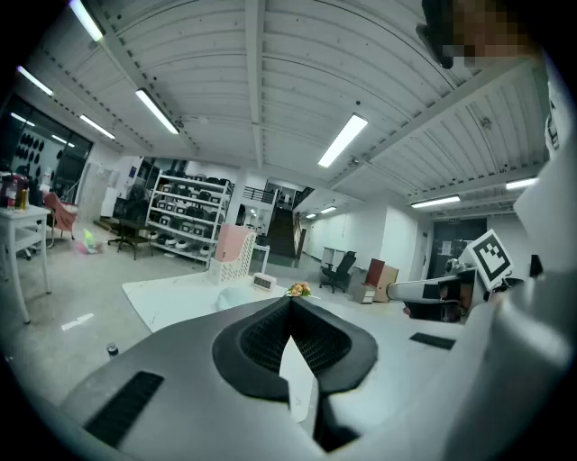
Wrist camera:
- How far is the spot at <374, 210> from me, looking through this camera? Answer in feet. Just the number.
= 10.9
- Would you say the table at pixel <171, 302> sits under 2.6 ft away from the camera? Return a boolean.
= True
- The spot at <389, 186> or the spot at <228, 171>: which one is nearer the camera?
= spot at <389, 186>
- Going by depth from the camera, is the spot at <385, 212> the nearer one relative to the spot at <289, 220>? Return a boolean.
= True
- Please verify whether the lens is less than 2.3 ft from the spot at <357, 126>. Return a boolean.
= False
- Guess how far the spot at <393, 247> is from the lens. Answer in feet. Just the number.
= 9.5
